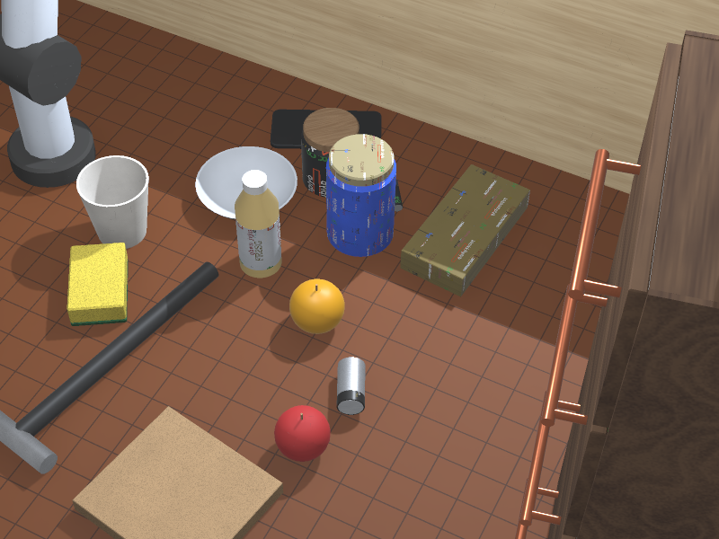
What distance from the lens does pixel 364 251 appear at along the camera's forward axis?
1646 millimetres

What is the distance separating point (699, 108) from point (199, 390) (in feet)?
2.632

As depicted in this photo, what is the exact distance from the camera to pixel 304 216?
5.598 ft

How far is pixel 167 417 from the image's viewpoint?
1.469 meters

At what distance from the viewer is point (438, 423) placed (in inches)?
58.79

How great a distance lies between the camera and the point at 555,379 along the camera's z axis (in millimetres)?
1034

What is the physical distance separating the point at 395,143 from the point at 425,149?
1.75 inches

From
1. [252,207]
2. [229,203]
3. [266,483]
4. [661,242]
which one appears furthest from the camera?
[229,203]

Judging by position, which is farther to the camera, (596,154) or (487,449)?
(487,449)

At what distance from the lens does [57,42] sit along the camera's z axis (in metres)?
1.589

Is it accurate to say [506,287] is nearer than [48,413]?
No

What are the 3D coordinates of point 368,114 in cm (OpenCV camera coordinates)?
(1.2, -22.2, 182.5)

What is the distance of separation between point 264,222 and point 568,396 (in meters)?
0.423

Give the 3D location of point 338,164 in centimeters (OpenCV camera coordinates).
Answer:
(-2.6, -12.9, 156.4)

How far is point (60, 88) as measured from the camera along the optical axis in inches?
64.37

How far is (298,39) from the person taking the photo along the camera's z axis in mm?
1977

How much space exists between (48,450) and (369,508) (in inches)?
14.52
